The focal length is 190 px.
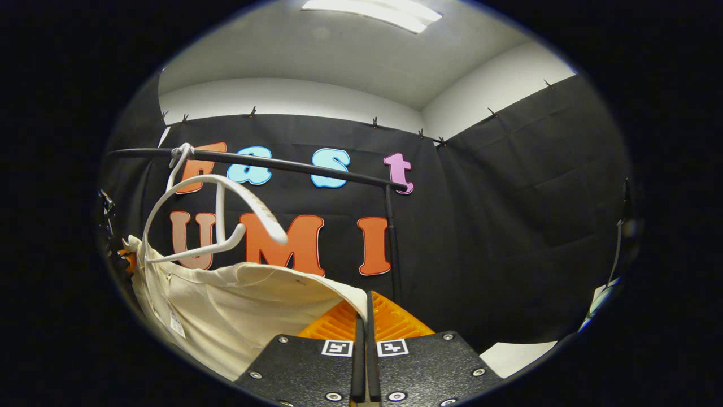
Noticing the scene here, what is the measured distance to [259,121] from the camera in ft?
2.66

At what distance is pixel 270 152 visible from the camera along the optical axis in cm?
79.4

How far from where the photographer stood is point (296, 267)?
707 millimetres

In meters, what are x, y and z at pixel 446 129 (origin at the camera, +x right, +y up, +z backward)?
(0.973, 1.039, -1.757)

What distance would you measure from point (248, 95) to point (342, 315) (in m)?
2.17

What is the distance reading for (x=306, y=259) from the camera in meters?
0.73

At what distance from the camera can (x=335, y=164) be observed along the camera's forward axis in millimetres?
893

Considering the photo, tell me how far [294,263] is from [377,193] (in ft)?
1.90

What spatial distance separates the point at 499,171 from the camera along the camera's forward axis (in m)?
0.88

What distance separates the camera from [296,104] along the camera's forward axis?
1482mm

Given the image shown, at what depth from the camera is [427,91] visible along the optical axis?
181.5cm

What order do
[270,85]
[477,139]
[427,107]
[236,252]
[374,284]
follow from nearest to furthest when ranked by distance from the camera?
[236,252] → [374,284] → [477,139] → [270,85] → [427,107]

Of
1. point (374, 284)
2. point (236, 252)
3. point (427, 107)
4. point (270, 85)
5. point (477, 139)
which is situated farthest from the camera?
point (427, 107)

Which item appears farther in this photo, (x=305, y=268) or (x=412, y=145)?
(x=412, y=145)

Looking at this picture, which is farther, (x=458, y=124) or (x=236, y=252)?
(x=458, y=124)

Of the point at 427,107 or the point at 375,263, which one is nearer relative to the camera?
the point at 375,263

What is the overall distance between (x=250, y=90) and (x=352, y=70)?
118.7cm

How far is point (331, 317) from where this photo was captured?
99 mm

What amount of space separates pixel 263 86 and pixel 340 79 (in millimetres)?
934

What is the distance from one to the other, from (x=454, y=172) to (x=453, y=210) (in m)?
0.32

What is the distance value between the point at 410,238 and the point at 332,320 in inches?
35.54

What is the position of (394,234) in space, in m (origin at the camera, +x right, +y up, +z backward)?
(0.062, -0.060, -0.348)

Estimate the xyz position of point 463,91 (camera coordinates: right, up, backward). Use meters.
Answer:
(1.185, 1.558, -1.443)
